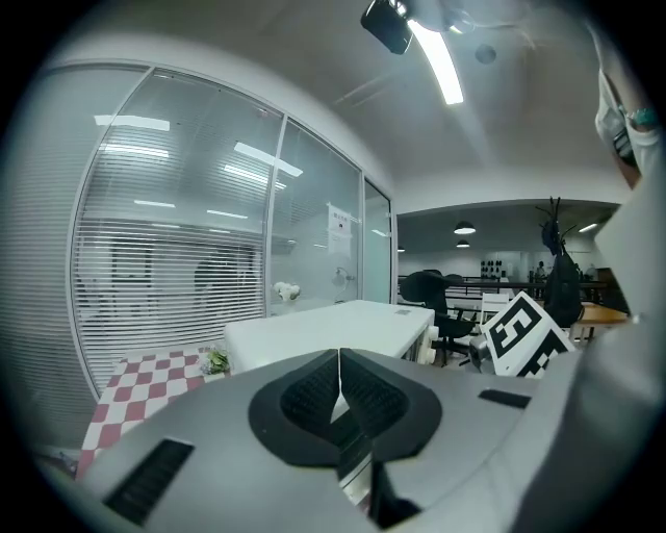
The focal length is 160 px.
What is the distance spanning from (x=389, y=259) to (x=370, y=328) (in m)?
2.19

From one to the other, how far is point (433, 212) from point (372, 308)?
97.72 inches

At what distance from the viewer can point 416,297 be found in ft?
1.90

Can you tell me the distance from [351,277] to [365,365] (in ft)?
4.82

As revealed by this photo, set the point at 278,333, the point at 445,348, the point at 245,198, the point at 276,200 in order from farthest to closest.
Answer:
the point at 445,348 > the point at 276,200 > the point at 245,198 > the point at 278,333

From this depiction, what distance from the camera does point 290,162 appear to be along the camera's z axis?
1.01 meters

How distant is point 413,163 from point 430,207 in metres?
0.88

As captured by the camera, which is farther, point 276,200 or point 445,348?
point 445,348

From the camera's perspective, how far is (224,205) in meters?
0.72

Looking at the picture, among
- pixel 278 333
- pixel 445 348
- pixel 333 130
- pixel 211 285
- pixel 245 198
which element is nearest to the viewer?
pixel 278 333

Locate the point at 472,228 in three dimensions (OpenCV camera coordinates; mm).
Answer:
(2916, -823, 2632)

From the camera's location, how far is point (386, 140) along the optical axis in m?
2.00

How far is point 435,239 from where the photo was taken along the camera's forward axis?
472.2 centimetres

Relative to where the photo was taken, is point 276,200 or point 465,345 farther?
point 465,345

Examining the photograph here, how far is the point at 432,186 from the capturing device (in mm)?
2055

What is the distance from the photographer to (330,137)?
1.29 meters

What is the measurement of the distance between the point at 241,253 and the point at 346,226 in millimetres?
972

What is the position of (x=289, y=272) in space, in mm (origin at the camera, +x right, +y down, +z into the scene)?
(-299, 32, 1027)

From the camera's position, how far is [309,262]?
45.44 inches

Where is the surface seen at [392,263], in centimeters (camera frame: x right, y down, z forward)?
(90.0, -5.5, 233.8)

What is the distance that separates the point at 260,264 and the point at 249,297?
0.20 m

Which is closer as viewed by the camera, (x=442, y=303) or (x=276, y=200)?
(x=276, y=200)

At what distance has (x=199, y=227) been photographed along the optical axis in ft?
2.08
